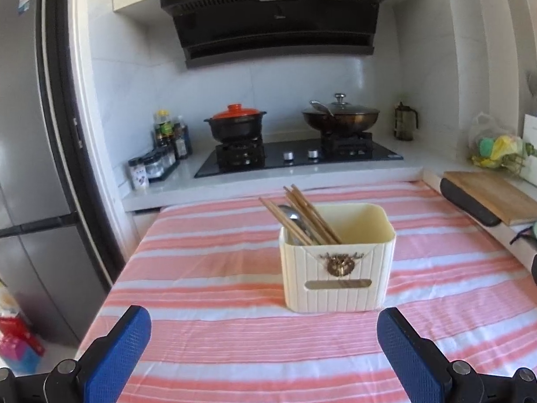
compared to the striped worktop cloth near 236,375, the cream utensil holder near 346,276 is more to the right in this shot.
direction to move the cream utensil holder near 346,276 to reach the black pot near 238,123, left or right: left
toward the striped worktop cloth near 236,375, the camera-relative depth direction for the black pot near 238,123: closer
